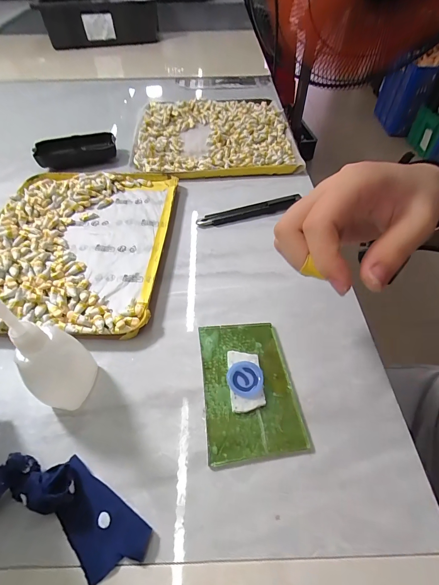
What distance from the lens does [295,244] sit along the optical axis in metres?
0.18

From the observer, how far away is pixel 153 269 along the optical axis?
0.31 meters

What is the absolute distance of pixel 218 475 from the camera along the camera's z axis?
197 mm

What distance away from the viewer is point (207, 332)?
260mm

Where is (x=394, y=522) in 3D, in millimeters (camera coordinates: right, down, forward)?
(104, 137, 180)

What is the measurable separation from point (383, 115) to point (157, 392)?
2507mm

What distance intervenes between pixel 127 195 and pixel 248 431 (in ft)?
1.02

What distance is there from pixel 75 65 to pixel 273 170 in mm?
734

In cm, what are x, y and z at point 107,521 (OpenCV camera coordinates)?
(-6.6, 13.5, 17.9)

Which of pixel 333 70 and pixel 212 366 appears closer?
pixel 212 366

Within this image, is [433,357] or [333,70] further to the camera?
[433,357]

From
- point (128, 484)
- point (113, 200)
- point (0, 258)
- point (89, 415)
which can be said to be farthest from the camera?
point (113, 200)

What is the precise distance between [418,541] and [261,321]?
171mm

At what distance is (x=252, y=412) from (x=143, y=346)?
105mm

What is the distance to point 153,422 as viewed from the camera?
21.9 cm

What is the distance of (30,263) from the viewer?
0.988 ft

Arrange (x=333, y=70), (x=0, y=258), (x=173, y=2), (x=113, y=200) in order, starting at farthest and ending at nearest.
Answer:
(x=173, y=2)
(x=333, y=70)
(x=113, y=200)
(x=0, y=258)

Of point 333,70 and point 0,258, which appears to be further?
point 333,70

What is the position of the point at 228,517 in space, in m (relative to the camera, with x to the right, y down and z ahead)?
(0.006, 0.136, 0.183)

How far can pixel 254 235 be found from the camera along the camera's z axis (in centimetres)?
34.3

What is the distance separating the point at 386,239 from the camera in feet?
0.55

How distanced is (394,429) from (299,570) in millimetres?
107

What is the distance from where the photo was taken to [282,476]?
0.20 metres
